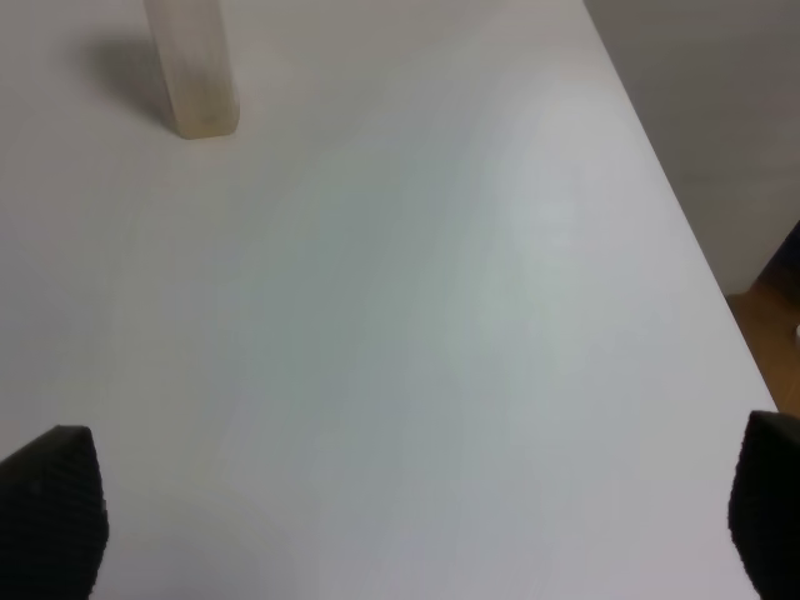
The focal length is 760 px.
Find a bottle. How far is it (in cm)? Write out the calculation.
Position in the image: (188, 28)
Endpoints: (163, 71), (228, 59)
Span in pixels = √((228 − 163)² + (71 − 59)²) = 66 px
True span ≈ 4.0 cm
Depth = focal length × true span / span in pixels = 760 × 4.0 / 66 = 46.1 cm
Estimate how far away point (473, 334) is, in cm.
40.8
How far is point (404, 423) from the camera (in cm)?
36.9
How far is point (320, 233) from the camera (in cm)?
44.9
